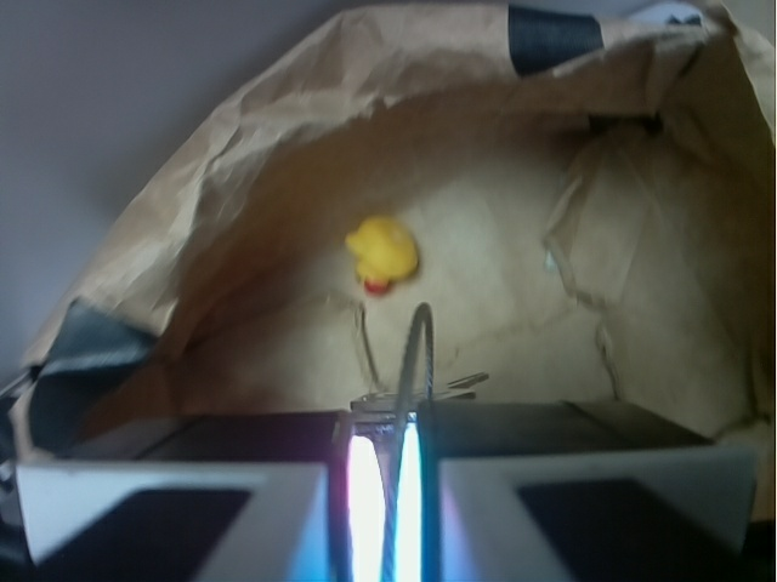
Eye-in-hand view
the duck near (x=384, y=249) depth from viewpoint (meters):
0.180
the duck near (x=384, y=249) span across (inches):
1.2
